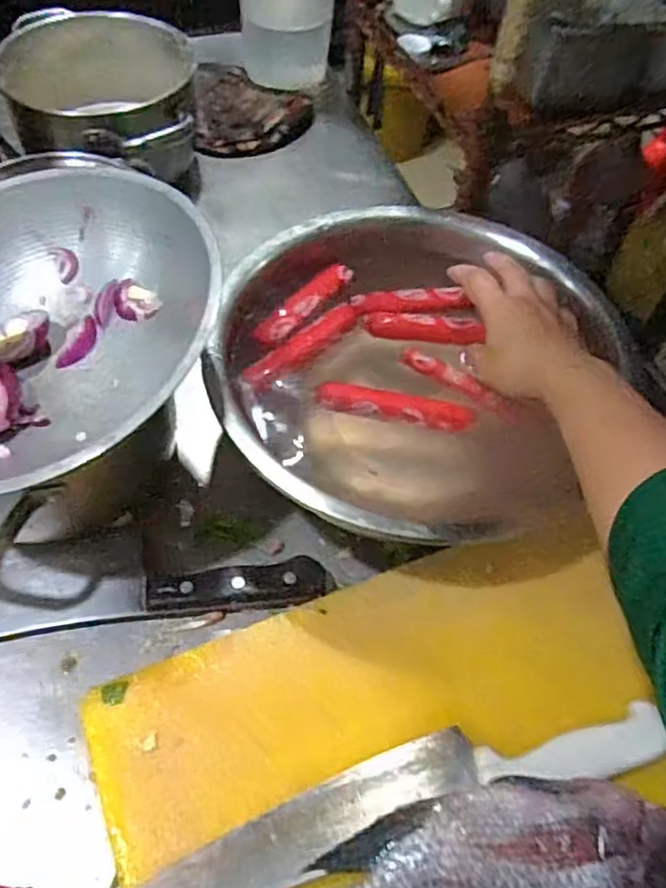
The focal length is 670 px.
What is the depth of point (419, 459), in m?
0.492
